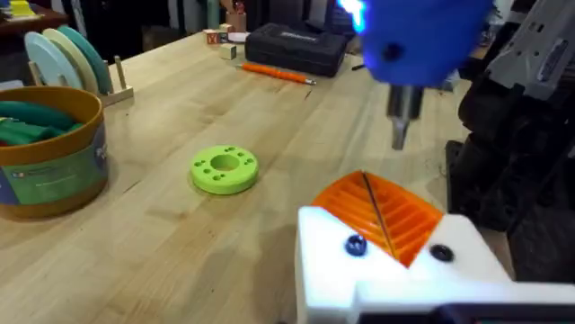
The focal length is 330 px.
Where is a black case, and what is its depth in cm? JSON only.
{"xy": [296, 49], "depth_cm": 75.9}
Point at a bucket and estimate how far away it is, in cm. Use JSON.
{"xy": [53, 153], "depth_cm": 31.0}
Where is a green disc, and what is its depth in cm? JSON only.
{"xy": [225, 169], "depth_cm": 44.7}
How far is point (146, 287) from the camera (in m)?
0.301
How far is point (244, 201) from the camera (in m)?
0.406
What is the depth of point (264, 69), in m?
0.749
